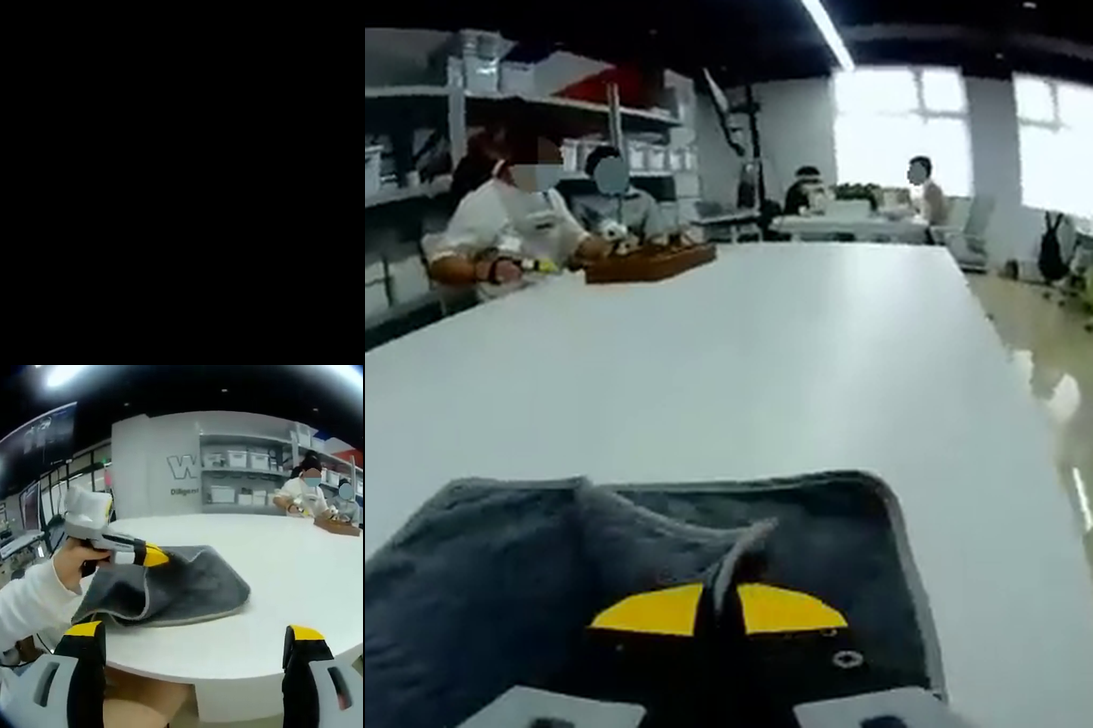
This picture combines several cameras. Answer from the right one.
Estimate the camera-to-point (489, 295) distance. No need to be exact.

136 cm

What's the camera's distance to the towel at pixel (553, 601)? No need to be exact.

19 cm

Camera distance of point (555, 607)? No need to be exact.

19 cm

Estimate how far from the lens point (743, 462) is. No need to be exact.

33 cm

